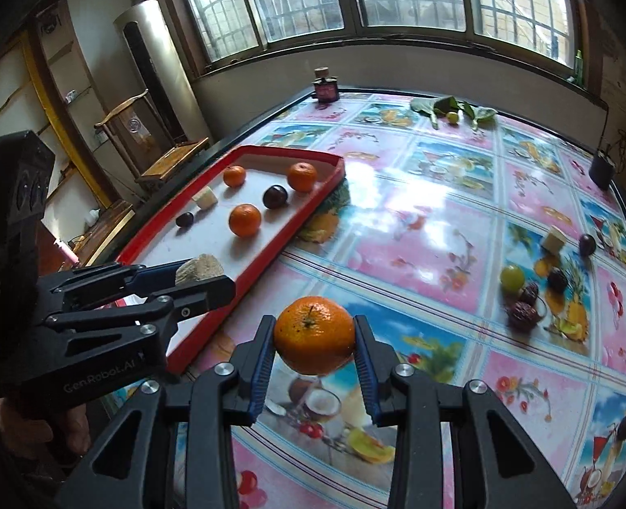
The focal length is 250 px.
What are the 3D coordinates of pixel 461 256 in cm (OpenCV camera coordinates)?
(14.0, 0.1, 20.7)

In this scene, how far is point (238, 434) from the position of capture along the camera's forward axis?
5.78 inches

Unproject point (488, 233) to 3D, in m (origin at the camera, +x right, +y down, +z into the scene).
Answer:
(0.183, -0.023, 0.215)

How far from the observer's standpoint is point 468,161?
0.296 m

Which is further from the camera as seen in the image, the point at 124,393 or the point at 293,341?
the point at 124,393

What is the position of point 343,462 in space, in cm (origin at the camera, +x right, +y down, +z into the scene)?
(2.0, 13.8, 12.4)

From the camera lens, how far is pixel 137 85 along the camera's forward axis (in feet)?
3.924

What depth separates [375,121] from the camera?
0.420 meters

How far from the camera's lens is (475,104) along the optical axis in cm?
41.7

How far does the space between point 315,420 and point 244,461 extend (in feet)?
0.210

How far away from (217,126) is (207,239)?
6.578ft

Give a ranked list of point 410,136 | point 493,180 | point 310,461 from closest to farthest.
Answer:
point 310,461 → point 493,180 → point 410,136

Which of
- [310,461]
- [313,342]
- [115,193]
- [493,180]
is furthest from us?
[115,193]

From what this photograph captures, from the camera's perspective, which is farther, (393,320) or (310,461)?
(393,320)

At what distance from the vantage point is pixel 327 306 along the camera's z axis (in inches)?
4.11

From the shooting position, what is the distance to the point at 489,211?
23.2 centimetres

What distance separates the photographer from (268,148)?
35.6 cm

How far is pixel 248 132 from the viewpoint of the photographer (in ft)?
1.637

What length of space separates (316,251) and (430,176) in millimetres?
180

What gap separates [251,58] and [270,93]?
32.2cm

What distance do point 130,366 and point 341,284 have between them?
0.580ft

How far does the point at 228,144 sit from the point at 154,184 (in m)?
1.132
